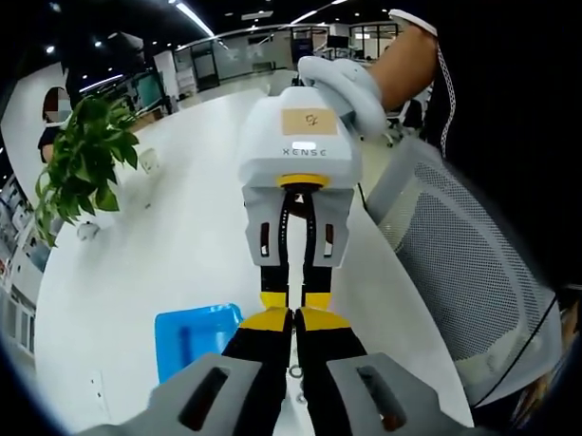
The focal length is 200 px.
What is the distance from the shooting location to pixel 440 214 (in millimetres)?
248

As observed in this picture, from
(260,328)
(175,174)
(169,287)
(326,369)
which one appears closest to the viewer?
(326,369)

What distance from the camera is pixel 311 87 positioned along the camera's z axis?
90 millimetres

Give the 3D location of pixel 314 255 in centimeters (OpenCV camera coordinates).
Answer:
(1.8, 2.9, 15.2)

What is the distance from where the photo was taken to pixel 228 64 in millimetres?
4308

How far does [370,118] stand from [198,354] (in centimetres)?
31.0

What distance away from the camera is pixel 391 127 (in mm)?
1989

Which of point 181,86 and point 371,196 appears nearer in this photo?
point 371,196

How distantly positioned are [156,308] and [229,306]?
0.551 ft

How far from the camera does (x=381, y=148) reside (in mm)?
1899

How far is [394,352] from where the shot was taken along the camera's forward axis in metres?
0.186

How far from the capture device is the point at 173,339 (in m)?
0.200

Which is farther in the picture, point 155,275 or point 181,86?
point 181,86

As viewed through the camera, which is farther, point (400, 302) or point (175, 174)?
point (175, 174)

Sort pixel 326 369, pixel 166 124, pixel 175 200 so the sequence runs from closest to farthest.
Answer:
pixel 326 369
pixel 175 200
pixel 166 124

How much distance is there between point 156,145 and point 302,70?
95.2 cm

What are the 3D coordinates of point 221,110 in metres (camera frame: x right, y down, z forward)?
(-0.380, -0.586, 0.938)

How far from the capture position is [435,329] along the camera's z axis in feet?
0.631

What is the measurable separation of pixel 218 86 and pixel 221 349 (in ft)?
20.961

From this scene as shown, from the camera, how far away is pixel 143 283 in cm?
28.4

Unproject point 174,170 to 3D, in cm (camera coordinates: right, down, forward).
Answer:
(-36.4, -14.8, 53.7)

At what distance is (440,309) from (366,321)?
13.8cm

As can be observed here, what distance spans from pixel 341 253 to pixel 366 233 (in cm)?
18.8
